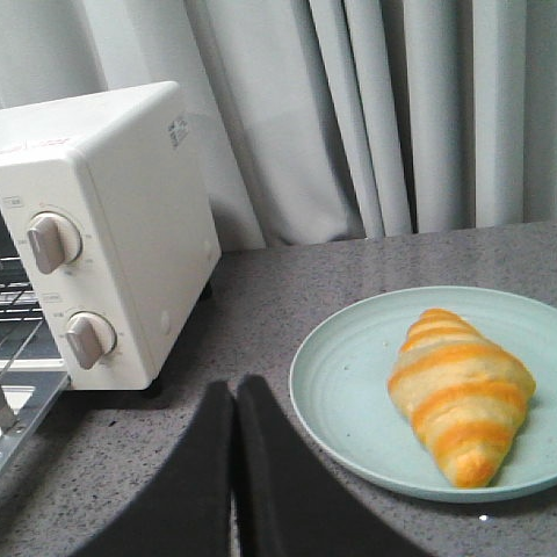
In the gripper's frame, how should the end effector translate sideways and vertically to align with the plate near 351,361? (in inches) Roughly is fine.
Right 4 in; down 6 in.
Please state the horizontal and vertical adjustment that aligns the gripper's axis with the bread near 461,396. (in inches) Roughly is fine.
Right 5 in; down 4 in.
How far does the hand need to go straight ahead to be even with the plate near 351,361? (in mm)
281 mm.
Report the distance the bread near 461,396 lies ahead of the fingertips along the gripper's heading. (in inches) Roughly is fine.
7 in.
